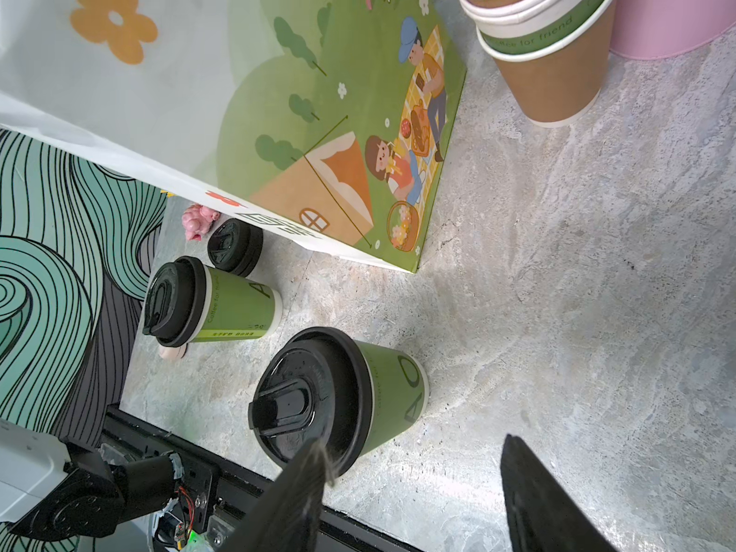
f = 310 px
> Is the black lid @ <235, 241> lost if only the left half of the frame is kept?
no
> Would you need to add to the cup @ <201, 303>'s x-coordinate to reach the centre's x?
yes
